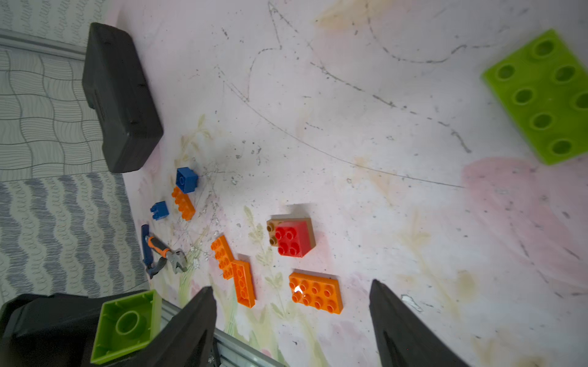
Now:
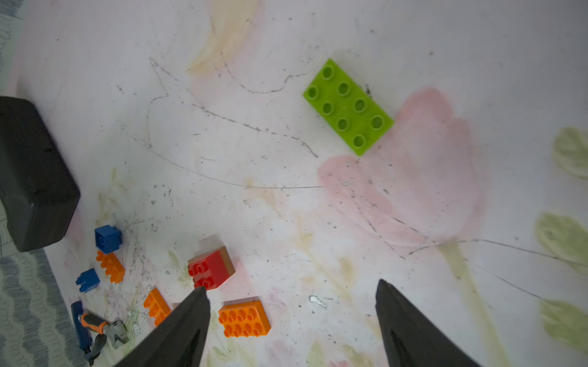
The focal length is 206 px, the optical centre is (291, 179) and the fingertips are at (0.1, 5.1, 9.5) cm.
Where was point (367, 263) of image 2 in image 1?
[499, 286]
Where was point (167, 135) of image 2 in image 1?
[270, 91]
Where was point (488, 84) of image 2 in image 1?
out of view
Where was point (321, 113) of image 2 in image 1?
[505, 101]
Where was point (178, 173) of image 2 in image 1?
[273, 134]
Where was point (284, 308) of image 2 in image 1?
[365, 295]
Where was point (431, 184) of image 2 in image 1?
out of view
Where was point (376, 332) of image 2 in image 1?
[482, 356]
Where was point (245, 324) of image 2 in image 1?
[317, 296]
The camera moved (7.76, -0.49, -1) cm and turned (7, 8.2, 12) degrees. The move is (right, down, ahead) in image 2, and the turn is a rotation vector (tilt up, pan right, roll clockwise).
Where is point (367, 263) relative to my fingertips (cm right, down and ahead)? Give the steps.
Same point in image 1: (499, 286)
Lens distortion: small
Corrected for the turn = (499, 286) rotated by (-7, -8.2, -12) degrees = (474, 263)
Disparity in x = 474 - 367 = 107 px
Pixels from centre = 474 - 291 = 183 px
Depth = (focal length · move right - pixels from centre · move ahead) / disparity = (206 · 7.76 - 183 · (-1)) / 107 = (1598.56 - (-183)) / 107 = 1781.56 / 107 = 16.7 cm
Right of the camera ≈ 6.2 cm
Down from the camera ≈ 6.3 cm
From the fingertips = (right, down, depth) - fingertips = (6.2, 6.3, 16.7) - (0.1, 5.1, 9.5) = (6.1, 1.2, 7.2) cm
Between the fingers? no
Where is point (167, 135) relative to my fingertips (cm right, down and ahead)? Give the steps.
Same point in image 1: (270, 91)
Lens distortion: small
Corrected for the turn = (270, 91) rotated by (-7, -8.2, -12) degrees = (226, 126)
Disparity in x = 226 - 167 = 59 px
Pixels from centre = 226 - 291 = -65 px
Depth = (focal length · move right - pixels from centre · move ahead) / disparity = (206 · 7.76 - (-65) · (-1)) / 59 = (1598.56 - 65) / 59 = 1533.56 / 59 = 26.0 cm
Right of the camera ≈ -15.6 cm
Down from the camera ≈ -5.3 cm
From the fingertips = (right, down, depth) - fingertips = (-15.6, -5.3, 26.0) - (0.1, 5.1, 9.5) = (-15.7, -10.4, 16.5) cm
Between the fingers? no
